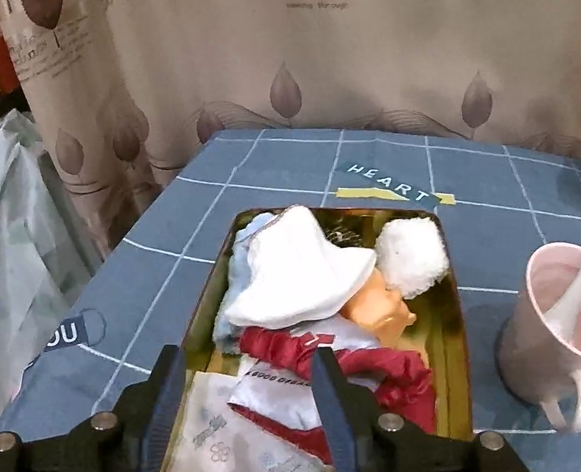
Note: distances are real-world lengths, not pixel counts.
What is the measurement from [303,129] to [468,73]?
0.27 m

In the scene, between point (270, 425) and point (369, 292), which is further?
point (369, 292)

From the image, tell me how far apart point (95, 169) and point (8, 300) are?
0.31 m

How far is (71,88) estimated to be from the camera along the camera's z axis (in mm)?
458

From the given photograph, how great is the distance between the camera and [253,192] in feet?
1.35

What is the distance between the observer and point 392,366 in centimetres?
14.3

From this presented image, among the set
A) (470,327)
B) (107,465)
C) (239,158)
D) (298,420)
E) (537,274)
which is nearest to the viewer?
(107,465)

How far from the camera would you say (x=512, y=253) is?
29.4cm

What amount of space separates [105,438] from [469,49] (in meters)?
0.53

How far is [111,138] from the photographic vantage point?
59.4cm

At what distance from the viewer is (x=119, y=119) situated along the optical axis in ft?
1.94

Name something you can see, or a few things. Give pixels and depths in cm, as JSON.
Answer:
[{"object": "blue checked tablecloth", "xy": [196, 192], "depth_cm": 41.8}, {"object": "gold tin", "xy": [456, 323], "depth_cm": 20.1}, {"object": "orange toy", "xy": [379, 311], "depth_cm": 21.1}, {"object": "white cloth", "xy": [299, 266], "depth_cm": 21.1}, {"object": "red satin cloth", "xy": [390, 374], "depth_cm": 14.2}, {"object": "printed handkerchief", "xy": [230, 448], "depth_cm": 18.4}]

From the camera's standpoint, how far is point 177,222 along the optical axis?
1.232ft

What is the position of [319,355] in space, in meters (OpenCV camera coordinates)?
(0.010, 0.039, 0.109)

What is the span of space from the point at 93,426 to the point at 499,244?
35.3cm

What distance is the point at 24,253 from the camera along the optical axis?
1.710 feet

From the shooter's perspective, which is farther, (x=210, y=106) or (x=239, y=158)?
(x=210, y=106)

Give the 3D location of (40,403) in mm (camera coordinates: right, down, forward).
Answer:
(-204, 138, 211)
